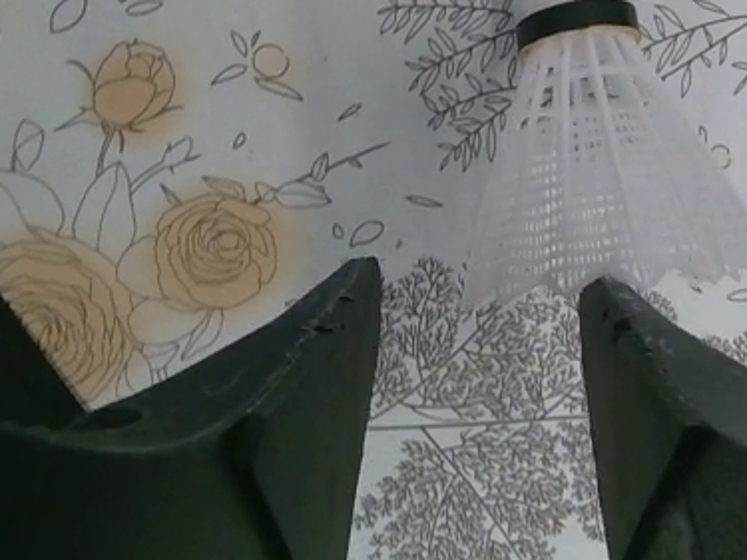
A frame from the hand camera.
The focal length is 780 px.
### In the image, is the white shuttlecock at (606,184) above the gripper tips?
Yes.

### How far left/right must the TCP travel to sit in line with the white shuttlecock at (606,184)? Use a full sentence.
To be in line with the white shuttlecock at (606,184), the fingertips should slide 0.027 m right.

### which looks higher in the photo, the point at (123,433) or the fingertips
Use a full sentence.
The fingertips are higher in the photo.

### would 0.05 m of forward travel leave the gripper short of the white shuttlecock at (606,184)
No.

